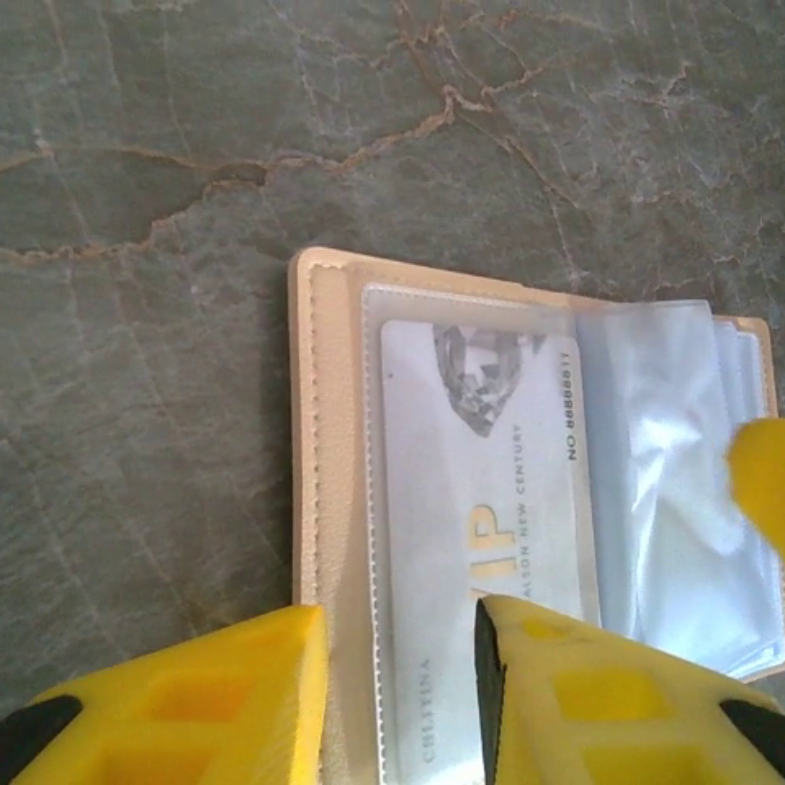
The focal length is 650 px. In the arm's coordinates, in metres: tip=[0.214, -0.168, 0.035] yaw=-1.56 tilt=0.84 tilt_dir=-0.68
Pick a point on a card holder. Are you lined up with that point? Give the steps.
Card holder: pixel (308, 491)
Where the gripper would land if it went straight down: (337, 614)
Offset right in the picture ~ -0.006 m
Offset up in the picture ~ 0.020 m
Picture right, in the arm's axes = (cos(yaw), sin(yaw)) = (cos(-1.56), sin(-1.56)) = (0.011, -1.000)
Picture up, in the arm's axes = (-sin(yaw), cos(yaw)) = (1.000, 0.011)
Move = offset right * picture right + offset up * picture up = -0.006 * (0.011, -1.000) + 0.020 * (1.000, 0.011) = (0.020, 0.006) m
Goal = tip + move = (0.214, -0.168) + (0.020, 0.006) = (0.234, -0.162) m
Length of the move = sqrt(0.020**2 + 0.006**2) = 0.021 m
Lined up (within 0.02 m)? 0.021 >= 0.02, so no
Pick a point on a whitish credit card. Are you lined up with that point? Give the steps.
Whitish credit card: pixel (475, 475)
Where the gripper would land if it went straight down: (337, 614)
Offset right in the picture ~ 0.030 m
Offset up in the picture ~ 0.024 m
Picture right, in the arm's axes = (cos(yaw), sin(yaw)) = (cos(-1.56), sin(-1.56)) = (0.011, -1.000)
Picture up, in the arm's axes = (-sin(yaw), cos(yaw)) = (1.000, 0.011)
Move = offset right * picture right + offset up * picture up = 0.030 * (0.011, -1.000) + 0.024 * (1.000, 0.011) = (0.024, -0.030) m
Goal = tip + move = (0.214, -0.168) + (0.024, -0.030) = (0.238, -0.198) m
Length of the move = sqrt(0.024**2 + (-0.030)**2) = 0.038 m
Lined up (within 0.02 m)? 0.038 >= 0.02, so no
